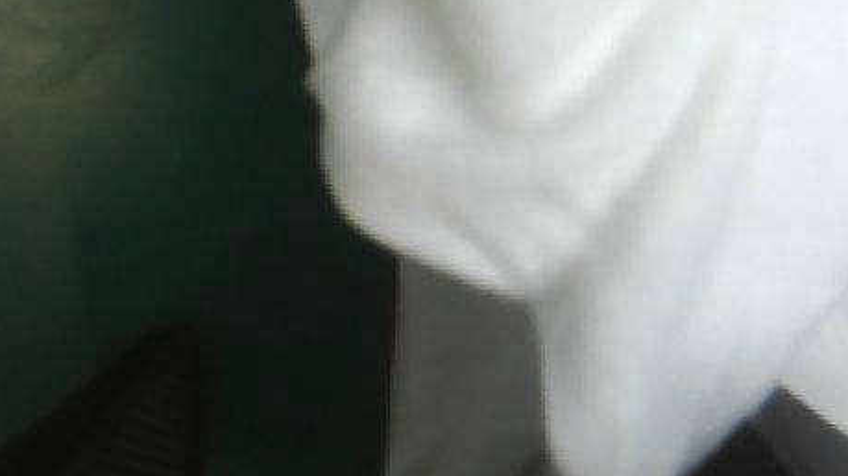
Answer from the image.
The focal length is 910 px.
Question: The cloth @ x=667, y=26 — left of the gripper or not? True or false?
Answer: False.

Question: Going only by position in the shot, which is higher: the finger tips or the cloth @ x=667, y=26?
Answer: The cloth @ x=667, y=26.

